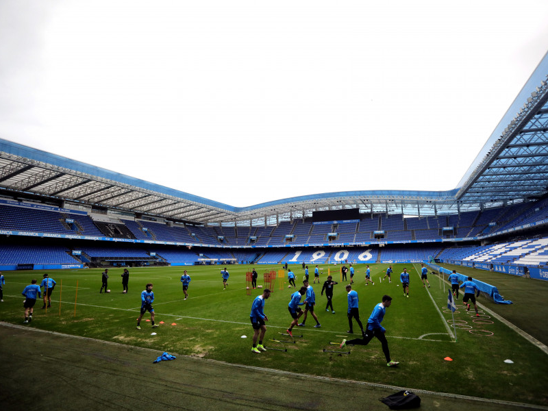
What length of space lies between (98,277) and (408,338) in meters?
33.4

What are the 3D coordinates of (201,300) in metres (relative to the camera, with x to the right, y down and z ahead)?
(-4.56, 5.97, 17.57)

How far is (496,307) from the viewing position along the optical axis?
13.2 meters

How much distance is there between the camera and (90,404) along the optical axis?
5.40m

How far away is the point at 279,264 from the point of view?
212 feet

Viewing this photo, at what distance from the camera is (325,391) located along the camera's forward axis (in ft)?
18.5

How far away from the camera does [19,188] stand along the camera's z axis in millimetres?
45943

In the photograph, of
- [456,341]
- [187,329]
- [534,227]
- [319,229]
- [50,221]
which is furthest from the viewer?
[319,229]

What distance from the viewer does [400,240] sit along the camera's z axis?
2514 inches

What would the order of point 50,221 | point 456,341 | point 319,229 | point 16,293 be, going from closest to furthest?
point 456,341
point 16,293
point 50,221
point 319,229

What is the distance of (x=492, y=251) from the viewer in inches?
1660

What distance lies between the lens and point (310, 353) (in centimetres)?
785

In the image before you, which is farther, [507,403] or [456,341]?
[456,341]

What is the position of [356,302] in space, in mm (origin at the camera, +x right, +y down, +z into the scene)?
(2857, 3336, 9425)

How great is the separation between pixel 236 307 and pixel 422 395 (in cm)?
1095

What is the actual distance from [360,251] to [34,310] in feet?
205

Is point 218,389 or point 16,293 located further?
point 16,293

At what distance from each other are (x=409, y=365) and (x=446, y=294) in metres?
13.6

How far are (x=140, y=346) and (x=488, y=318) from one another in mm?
13437

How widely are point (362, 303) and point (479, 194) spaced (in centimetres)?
4423

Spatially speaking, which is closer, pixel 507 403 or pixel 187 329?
pixel 507 403

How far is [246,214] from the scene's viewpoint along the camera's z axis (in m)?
76.0

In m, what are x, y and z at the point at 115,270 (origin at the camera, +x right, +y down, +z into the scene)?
(-24.36, 10.07, 43.45)
